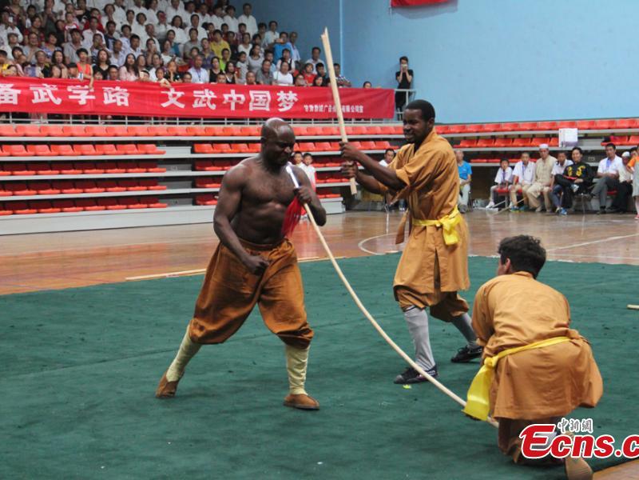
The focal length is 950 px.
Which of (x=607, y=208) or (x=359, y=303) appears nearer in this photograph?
(x=359, y=303)

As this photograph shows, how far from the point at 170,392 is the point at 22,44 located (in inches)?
619

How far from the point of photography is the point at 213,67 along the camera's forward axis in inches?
849

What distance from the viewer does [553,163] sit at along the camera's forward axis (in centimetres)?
2071

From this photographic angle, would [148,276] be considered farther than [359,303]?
Yes

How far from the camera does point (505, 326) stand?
13.3ft

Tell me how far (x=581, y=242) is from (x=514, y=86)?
10.2 metres

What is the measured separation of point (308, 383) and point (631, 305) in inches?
143

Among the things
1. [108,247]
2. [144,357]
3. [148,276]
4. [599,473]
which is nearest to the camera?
[599,473]

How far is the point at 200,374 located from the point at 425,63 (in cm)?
1999

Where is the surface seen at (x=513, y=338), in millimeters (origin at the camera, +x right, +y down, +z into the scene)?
(818, 412, 3997)

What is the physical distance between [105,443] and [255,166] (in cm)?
174

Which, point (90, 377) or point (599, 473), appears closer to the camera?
point (599, 473)

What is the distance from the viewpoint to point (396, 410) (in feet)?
16.7

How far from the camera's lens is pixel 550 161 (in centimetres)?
2074

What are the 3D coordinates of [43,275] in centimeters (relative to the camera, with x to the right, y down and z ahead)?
(-322, 41, 1110)

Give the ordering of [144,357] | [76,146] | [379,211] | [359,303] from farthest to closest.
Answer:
[379,211], [76,146], [144,357], [359,303]

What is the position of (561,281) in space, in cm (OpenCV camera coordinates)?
(248, 42, 972)

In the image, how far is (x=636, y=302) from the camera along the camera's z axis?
834 centimetres

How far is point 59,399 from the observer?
211 inches

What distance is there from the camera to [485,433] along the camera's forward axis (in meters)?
4.67

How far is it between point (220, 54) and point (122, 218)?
561cm

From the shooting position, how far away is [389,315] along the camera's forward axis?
798 centimetres
